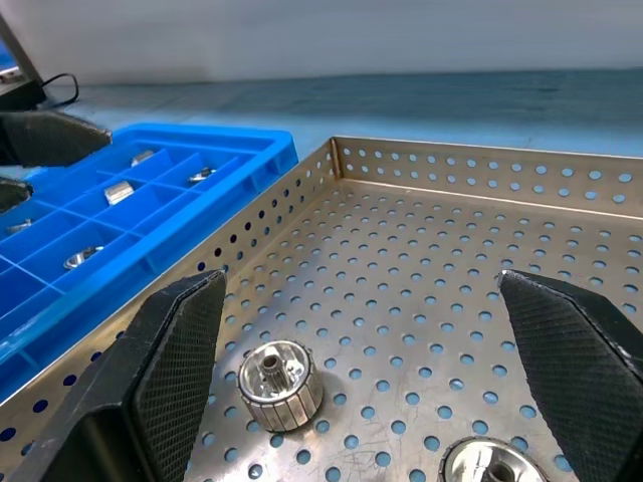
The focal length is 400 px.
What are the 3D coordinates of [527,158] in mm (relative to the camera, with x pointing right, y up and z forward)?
(143, 57, 262)

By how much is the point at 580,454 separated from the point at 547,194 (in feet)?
0.752

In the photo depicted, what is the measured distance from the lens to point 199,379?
79mm

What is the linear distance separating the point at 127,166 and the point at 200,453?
1.095ft

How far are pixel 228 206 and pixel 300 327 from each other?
9.5 centimetres

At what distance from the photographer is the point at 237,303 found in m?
0.248

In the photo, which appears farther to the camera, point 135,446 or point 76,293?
point 76,293

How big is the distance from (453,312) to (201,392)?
161 mm

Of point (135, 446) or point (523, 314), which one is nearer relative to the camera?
point (135, 446)

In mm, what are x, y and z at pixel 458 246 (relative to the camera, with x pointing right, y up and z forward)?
(90, -2, 247)

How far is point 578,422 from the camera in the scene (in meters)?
0.071

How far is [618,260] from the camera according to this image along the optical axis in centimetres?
21.1

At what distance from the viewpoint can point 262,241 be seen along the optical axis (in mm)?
283

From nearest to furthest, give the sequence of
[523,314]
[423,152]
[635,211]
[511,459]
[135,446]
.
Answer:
[135,446], [523,314], [511,459], [635,211], [423,152]

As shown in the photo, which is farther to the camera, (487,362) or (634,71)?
(634,71)

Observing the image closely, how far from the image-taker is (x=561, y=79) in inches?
16.14

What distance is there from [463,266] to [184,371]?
7.72 inches

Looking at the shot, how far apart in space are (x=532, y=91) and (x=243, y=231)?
1.099 ft

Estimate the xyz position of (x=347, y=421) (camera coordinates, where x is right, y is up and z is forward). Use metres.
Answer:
(0.014, -0.079, 0.174)

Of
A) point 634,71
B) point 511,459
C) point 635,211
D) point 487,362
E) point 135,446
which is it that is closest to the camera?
point 135,446

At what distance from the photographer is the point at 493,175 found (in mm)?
277

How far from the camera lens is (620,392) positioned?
6.1 centimetres

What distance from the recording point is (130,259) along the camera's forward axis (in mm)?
215
